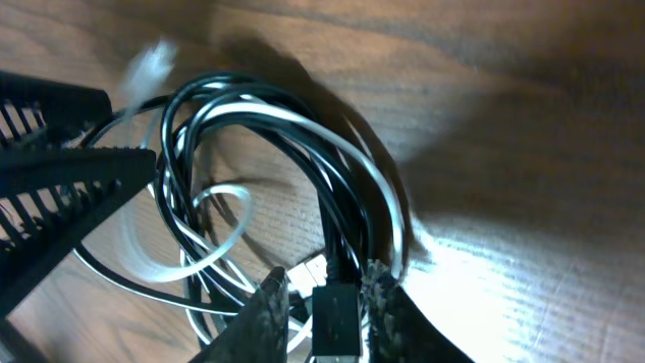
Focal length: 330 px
(1) Depth reading at the surface at <87, 292> in centimetres? No need to be exact.
Solution: approximately 29 cm
(2) camera to the surface at <262, 175> longer than camera to the surface at <519, 33>?
Solution: yes
(3) Depth to the surface at <357, 28>, please. Give it in centimetres. No need to be exact.
Solution: approximately 11 cm
(4) distance from camera to the surface at <445, 140> in centimetres? No need to be exact.
Solution: approximately 10 cm
